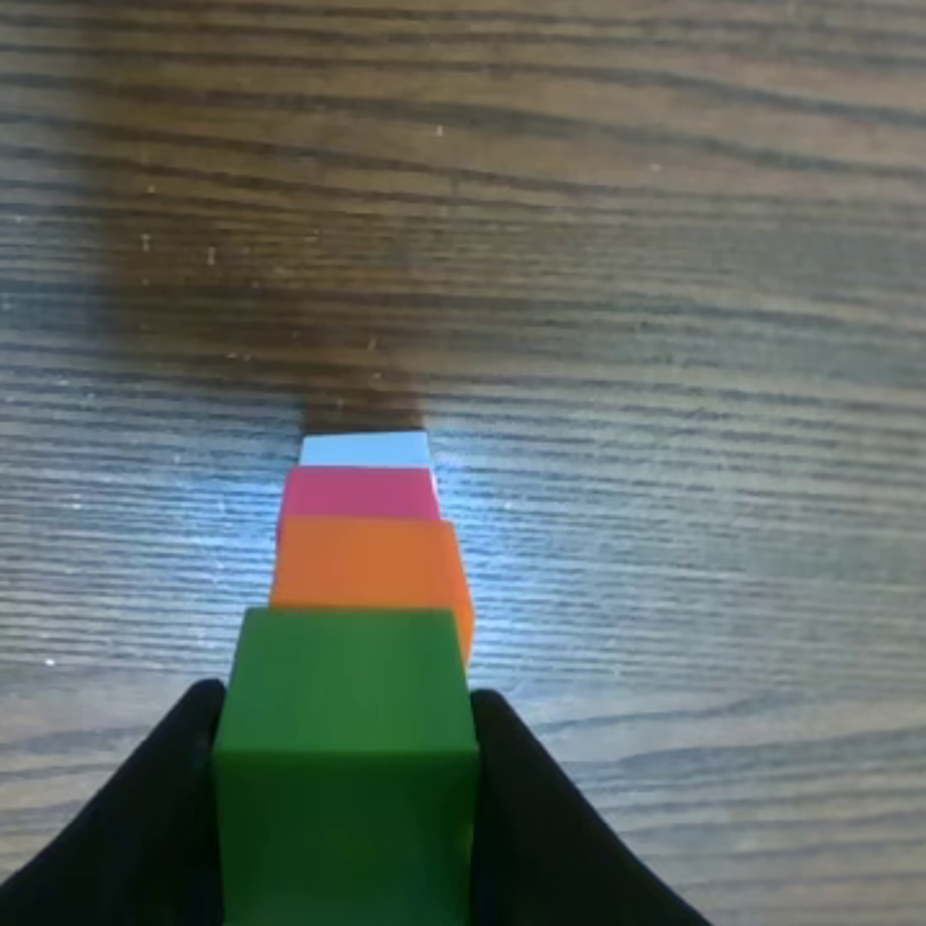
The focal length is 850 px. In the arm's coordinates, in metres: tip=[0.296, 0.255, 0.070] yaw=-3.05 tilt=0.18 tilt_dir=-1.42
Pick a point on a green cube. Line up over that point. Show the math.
Green cube: pixel (345, 788)
Spot straight below the gripper: (345, 730)
Error right in the picture: about 0.001 m
Error up in the picture: about 0.008 m, after correcting for the viewing angle (in raw pixels, the point is below the landing spot)
Picture right, in the arm's axes = (cos(yaw), sin(yaw)) = (cos(-3.05), sin(-3.05)) = (-0.996, -0.091)
Picture up, in the arm's axes = (-sin(yaw), cos(yaw)) = (0.091, -0.996)
Move = error right * picture right + error up * picture up = 0.001 * (-0.996, -0.091) + 0.008 * (0.091, -0.996) = (0.000, -0.008) m
Target = tip + move = (0.296, 0.255) + (0.000, -0.008) = (0.296, 0.247) m
Length of the move = sqrt(0.000^2 + (-0.008)^2) = 0.008 m
Lined up to begin with (within 0.02 m)? 0.008 < 0.02, so yes
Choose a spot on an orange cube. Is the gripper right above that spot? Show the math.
Orange cube: pixel (374, 559)
Spot straight below the gripper: (345, 730)
Error right in the picture: about 0.003 m
Error up in the picture: about 0.014 m
Picture right, in the arm's axes = (cos(yaw), sin(yaw)) = (cos(-3.05), sin(-3.05)) = (-0.996, -0.091)
Picture up, in the arm's axes = (-sin(yaw), cos(yaw)) = (0.091, -0.996)
Move = error right * picture right + error up * picture up = 0.003 * (-0.996, -0.091) + 0.014 * (0.091, -0.996) = (-0.002, -0.014) m
Target = tip + move = (0.296, 0.255) + (-0.002, -0.014) = (0.294, 0.241) m
Length of the move = sqrt((-0.002)^2 + (-0.014)^2) = 0.014 m
Lined up (within 0.02 m)? 0.014 < 0.02, so yes
